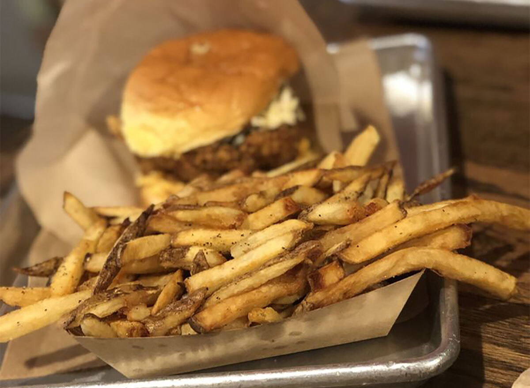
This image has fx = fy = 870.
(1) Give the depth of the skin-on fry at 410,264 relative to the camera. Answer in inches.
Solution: Approximately 14.2in.
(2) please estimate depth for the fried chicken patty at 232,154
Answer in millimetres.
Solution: Approximately 497mm.
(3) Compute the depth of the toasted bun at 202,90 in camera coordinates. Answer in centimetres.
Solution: Approximately 50.2cm.
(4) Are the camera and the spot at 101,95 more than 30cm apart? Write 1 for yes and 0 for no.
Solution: 1
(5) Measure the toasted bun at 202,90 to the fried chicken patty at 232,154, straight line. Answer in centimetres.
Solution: Approximately 4.2cm.
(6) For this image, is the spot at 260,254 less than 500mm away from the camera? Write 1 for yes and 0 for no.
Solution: 1
